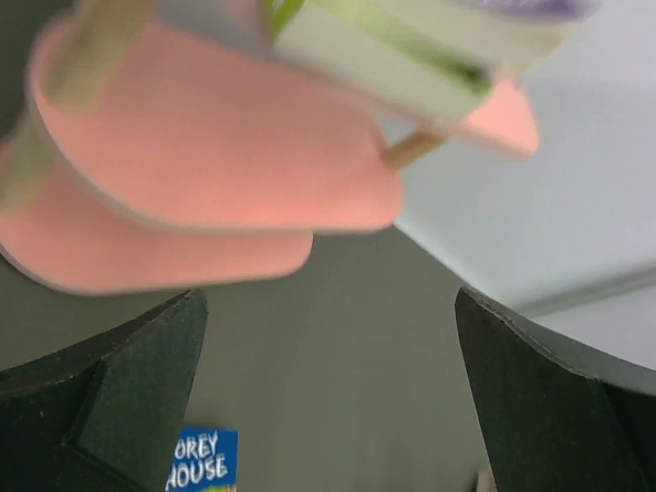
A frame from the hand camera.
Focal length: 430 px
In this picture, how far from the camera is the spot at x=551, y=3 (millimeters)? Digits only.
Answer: 180
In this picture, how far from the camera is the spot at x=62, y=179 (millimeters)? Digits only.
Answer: 411
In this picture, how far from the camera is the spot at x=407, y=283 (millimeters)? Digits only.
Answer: 822
